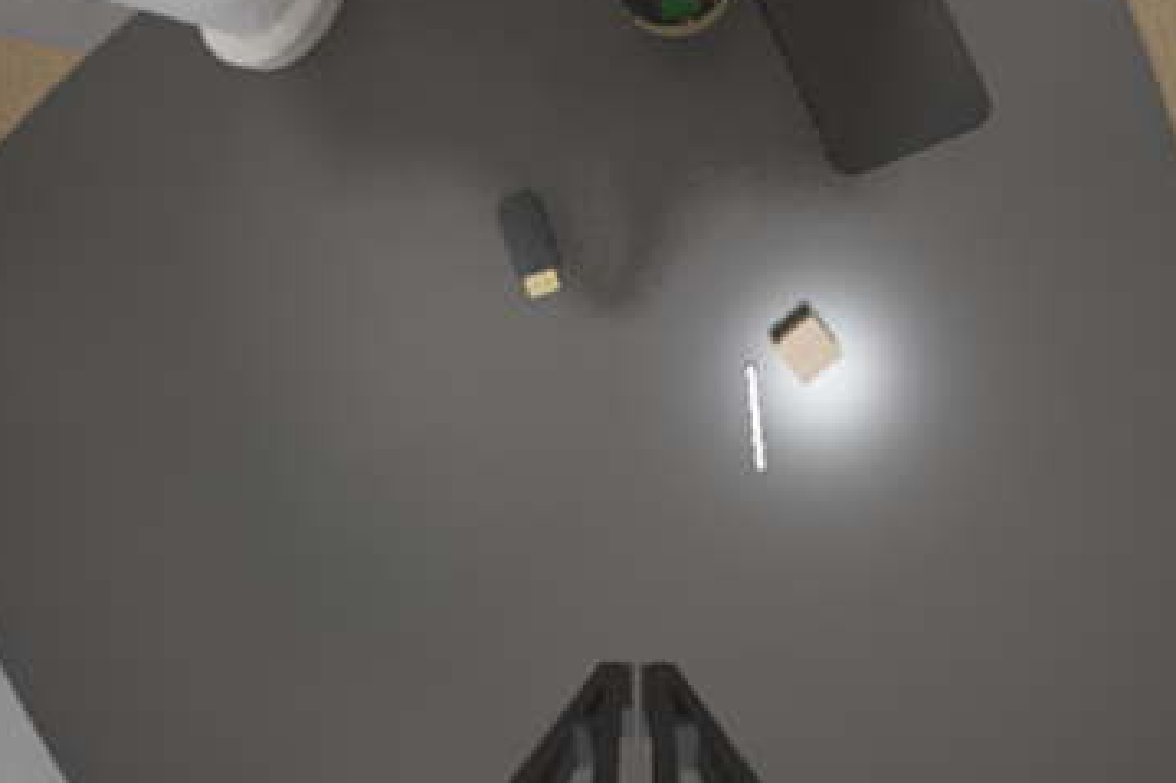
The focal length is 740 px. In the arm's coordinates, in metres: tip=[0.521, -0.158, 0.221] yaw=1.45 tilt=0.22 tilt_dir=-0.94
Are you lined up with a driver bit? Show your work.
Driver bit: pixel (755, 417)
Spot straight below the gripper: (716, 410)
Error right in the picture ~ 0.017 m
Error up in the picture ~ -0.002 m
Picture right, in the arm's axes = (cos(yaw), sin(yaw)) = (cos(1.45), sin(1.45)) = (0.121, 0.993)
Picture up, in the arm's axes = (-sin(yaw), cos(yaw)) = (-0.993, 0.121)
Move = error right * picture right + error up * picture up = 0.017 * (0.121, 0.993) + (-0.002) * (-0.993, 0.121) = (0.004, 0.017) m
Goal = tip + move = (0.521, -0.158) + (0.004, 0.017) = (0.525, -0.141) m
Distance to move = sqrt(0.004**2 + 0.017**2) = 0.017 m
Lined up (within 0.02 m)? 0.017 < 0.02, so yes
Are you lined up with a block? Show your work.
Block: pixel (807, 348)
Spot straight below the gripper: (716, 410)
Error right in the picture ~ 0.037 m
Error up in the picture ~ 0.032 m
Picture right, in the arm's axes = (cos(yaw), sin(yaw)) = (cos(1.45), sin(1.45)) = (0.121, 0.993)
Picture up, in the arm's axes = (-sin(yaw), cos(yaw)) = (-0.993, 0.121)
Move = error right * picture right + error up * picture up = 0.037 * (0.121, 0.993) + 0.032 * (-0.993, 0.121) = (-0.027, 0.041) m
Goal = tip + move = (0.521, -0.158) + (-0.027, 0.041) = (0.494, -0.117) m
Distance to move = sqrt((-0.027)**2 + 0.041**2) = 0.049 m
Lined up (within 0.02 m)? 0.049 >= 0.02, so no
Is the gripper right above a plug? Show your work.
Plug: pixel (529, 240)
Spot straight below the gripper: (716, 410)
Error right in the picture ~ -0.084 m
Error up in the picture ~ 0.074 m
Picture right, in the arm's axes = (cos(yaw), sin(yaw)) = (cos(1.45), sin(1.45)) = (0.121, 0.993)
Picture up, in the arm's axes = (-sin(yaw), cos(yaw)) = (-0.993, 0.121)
Move = error right * picture right + error up * picture up = -0.084 * (0.121, 0.993) + 0.074 * (-0.993, 0.121) = (-0.084, -0.074) m
Goal = tip + move = (0.521, -0.158) + (-0.084, -0.074) = (0.437, -0.232) m
Distance to move = sqrt((-0.084)**2 + (-0.074)**2) = 0.112 m
Lined up (within 0.02 m)? 0.112 >= 0.02, so no
